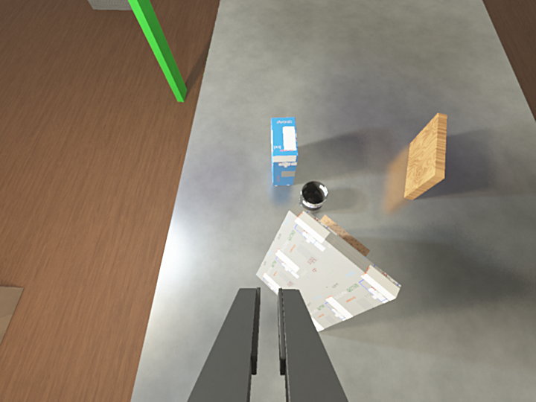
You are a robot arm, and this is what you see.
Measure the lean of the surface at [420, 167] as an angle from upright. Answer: 0 deg.
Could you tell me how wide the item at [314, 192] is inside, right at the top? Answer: 5.1 centimetres.
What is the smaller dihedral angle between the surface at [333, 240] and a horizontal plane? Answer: 21 deg.
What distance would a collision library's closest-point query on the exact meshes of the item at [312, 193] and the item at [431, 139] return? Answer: 18.3 centimetres.
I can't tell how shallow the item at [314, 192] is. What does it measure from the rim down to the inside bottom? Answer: 5.4 centimetres.
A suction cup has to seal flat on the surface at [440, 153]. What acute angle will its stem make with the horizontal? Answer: 90 deg.
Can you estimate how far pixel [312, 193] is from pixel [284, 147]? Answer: 14.6 centimetres.
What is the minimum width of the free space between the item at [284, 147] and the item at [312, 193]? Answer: 3.1 centimetres.
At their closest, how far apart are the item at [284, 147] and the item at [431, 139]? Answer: 24.9 centimetres.
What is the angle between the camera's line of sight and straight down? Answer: 22 deg.
